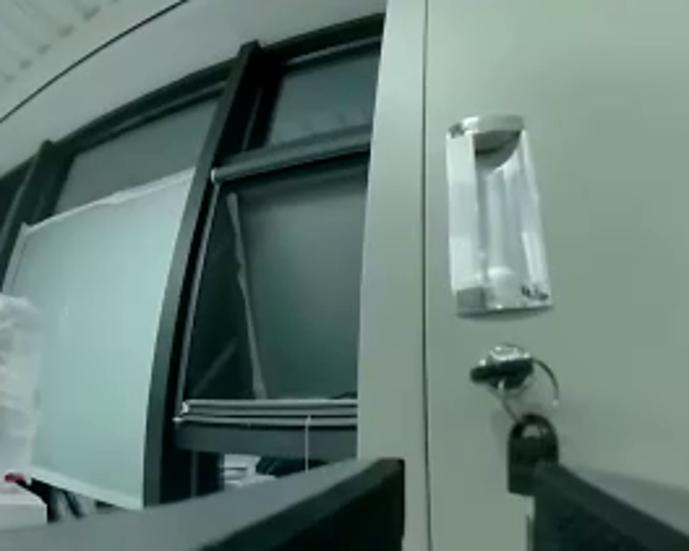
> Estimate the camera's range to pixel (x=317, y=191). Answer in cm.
134.5 cm
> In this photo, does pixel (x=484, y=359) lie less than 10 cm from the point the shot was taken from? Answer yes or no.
No
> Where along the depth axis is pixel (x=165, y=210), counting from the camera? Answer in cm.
162.0 cm
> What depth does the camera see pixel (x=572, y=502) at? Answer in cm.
7.6 cm
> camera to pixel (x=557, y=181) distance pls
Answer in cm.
16.4 cm
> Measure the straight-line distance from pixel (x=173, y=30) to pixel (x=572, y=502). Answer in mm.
2178 mm
